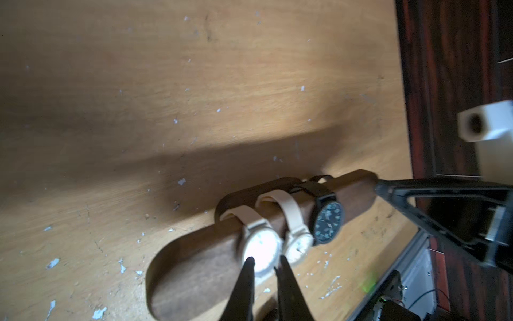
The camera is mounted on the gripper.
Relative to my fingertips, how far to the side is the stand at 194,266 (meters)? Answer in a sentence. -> For the fingers to line up with the stand at 194,266, the hand should shift 0.040 m to the left.
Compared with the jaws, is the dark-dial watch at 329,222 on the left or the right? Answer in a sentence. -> Relative to the end effector, the dark-dial watch at 329,222 falls on the right.
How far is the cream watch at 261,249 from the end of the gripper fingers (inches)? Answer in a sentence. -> The straight-line distance between the gripper tips and the cream watch at 261,249 is 1.0 in.
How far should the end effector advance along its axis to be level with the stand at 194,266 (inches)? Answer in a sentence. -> Along the tool axis, the stand at 194,266 sits beyond the tool tip by 0.2 in.
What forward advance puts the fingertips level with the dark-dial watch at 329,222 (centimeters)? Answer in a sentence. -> In the gripper's forward direction, the gap from the tips to the dark-dial watch at 329,222 measures 6.0 cm.
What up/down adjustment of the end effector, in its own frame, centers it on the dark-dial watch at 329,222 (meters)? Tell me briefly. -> Move the gripper 0.031 m down.
